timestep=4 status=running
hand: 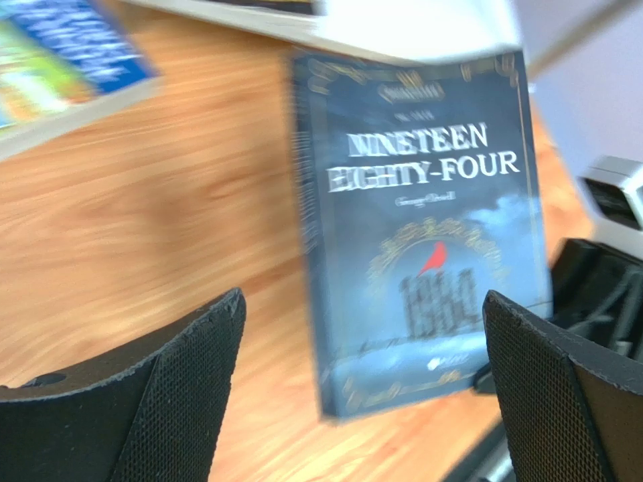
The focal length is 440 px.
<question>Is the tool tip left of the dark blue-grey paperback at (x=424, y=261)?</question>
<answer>yep</answer>
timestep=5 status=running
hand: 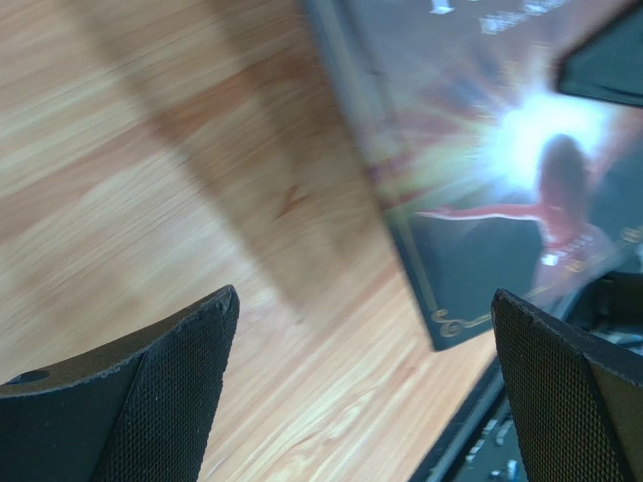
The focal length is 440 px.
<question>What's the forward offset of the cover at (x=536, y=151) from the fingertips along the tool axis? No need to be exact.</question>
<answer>~5 cm</answer>
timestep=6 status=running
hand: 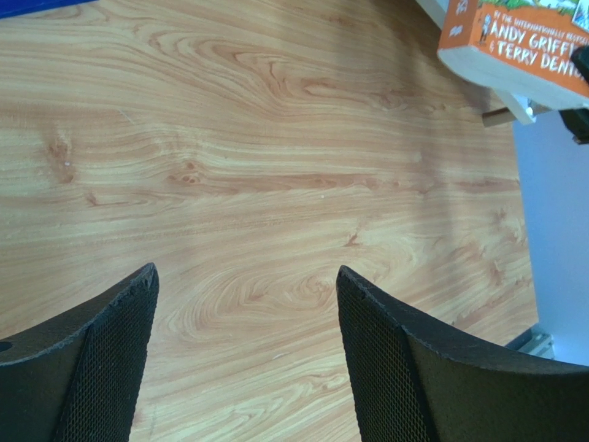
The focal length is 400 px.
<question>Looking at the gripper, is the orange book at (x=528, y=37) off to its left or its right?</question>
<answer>right</answer>
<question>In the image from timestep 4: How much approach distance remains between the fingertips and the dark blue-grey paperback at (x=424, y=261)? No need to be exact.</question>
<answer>~8 cm</answer>
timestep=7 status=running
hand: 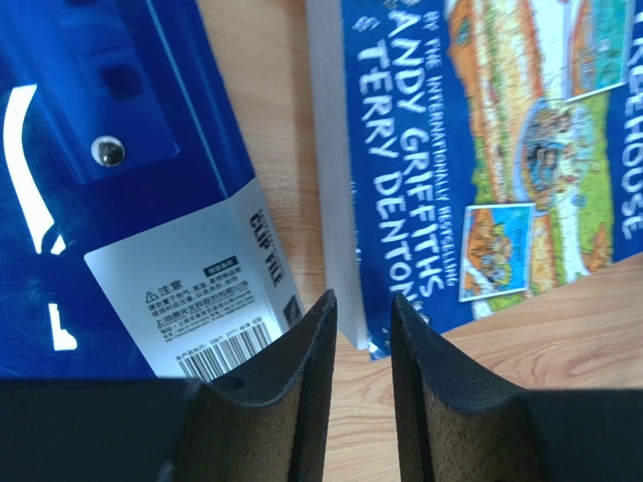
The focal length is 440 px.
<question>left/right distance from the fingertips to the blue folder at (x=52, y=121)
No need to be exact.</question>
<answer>left by 8 cm</answer>
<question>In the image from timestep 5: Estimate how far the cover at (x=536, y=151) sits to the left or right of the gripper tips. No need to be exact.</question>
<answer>right by 7 cm</answer>
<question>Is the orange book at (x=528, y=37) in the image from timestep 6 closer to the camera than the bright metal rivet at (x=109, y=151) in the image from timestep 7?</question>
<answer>nope</answer>
